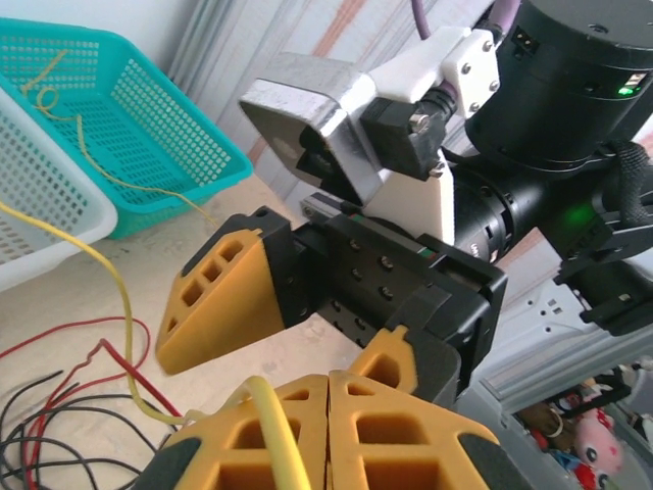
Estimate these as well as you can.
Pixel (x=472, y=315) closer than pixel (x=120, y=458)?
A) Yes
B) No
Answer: A)
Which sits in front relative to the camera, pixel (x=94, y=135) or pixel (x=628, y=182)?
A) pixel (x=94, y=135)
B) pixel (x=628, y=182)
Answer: B)
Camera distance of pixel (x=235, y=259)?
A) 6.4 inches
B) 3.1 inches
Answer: A)
